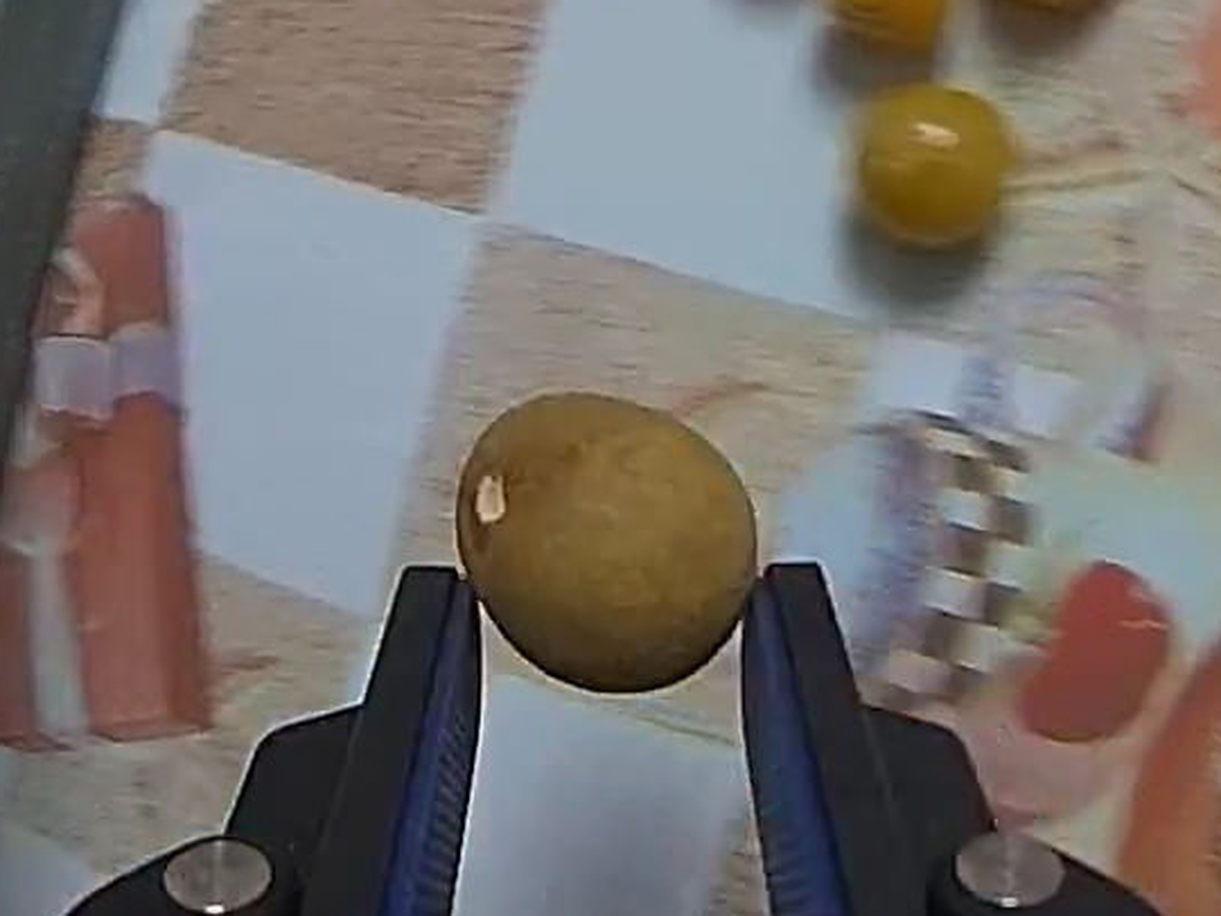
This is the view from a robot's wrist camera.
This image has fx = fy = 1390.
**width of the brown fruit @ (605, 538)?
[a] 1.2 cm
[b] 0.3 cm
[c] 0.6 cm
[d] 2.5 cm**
d

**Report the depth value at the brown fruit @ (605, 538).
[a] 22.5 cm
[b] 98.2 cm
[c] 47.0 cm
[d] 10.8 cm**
d

